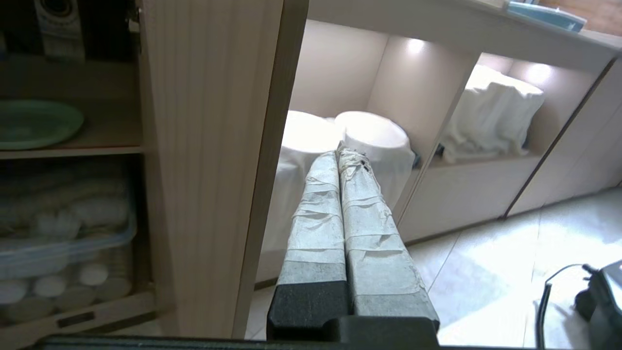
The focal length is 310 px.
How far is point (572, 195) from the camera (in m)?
2.017
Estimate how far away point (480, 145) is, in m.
1.288
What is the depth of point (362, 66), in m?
1.141
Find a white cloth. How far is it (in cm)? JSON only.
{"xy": [374, 136], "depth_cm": 98.7}
